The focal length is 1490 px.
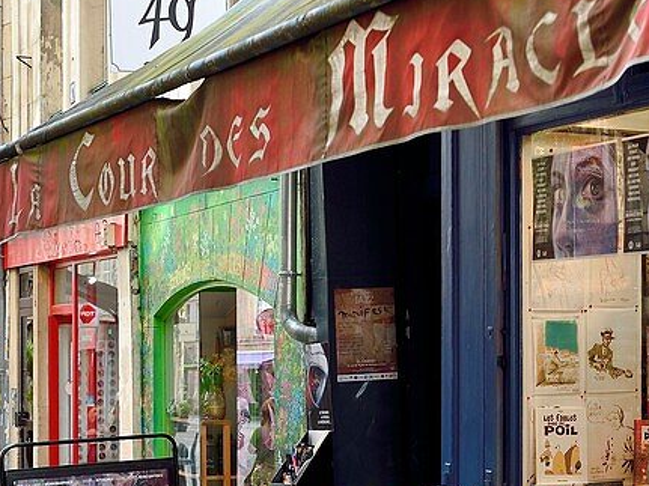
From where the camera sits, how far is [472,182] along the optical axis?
7.21 metres

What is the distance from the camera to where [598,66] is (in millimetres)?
3241

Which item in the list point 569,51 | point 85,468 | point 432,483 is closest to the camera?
point 569,51

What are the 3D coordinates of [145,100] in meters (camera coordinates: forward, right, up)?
(5.66, -0.66, 0.53)

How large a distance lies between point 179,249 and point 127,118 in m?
5.47

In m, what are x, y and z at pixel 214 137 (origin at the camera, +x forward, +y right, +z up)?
(5.20, -0.37, 0.36)

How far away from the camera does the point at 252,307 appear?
9.76 metres

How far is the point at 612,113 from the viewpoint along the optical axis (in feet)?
21.3

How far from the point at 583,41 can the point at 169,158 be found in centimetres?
248

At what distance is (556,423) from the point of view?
6.85m

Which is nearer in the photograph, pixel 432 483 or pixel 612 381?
pixel 612 381

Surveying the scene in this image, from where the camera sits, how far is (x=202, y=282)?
424 inches

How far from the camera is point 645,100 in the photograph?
20.4 feet

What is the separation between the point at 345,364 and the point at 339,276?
484 mm

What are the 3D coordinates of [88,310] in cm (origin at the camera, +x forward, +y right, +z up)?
(1395, -217, -63)

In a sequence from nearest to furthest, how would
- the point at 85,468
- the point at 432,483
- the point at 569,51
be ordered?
the point at 569,51, the point at 85,468, the point at 432,483

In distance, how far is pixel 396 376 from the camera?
316 inches

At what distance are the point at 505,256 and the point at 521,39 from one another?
3.47 meters

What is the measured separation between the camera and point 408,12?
4.06 meters

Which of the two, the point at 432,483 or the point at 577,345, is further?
the point at 432,483

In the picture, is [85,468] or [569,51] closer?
[569,51]

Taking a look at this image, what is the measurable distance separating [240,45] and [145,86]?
2.71 feet

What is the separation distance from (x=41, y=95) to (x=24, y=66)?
559mm
